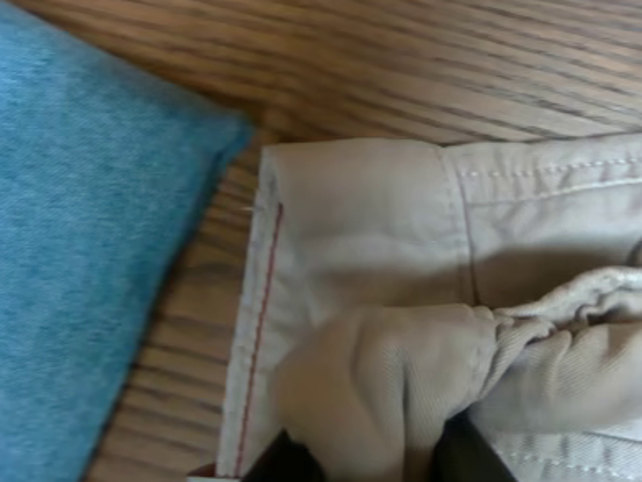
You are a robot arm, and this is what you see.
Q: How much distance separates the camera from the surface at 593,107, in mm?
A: 123
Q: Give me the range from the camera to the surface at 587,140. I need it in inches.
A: 4.9
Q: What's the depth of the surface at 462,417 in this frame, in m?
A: 0.078
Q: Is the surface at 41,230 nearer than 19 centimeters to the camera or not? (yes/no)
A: yes
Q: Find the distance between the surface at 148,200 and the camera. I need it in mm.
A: 119
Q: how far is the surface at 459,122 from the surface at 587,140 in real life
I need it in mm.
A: 32
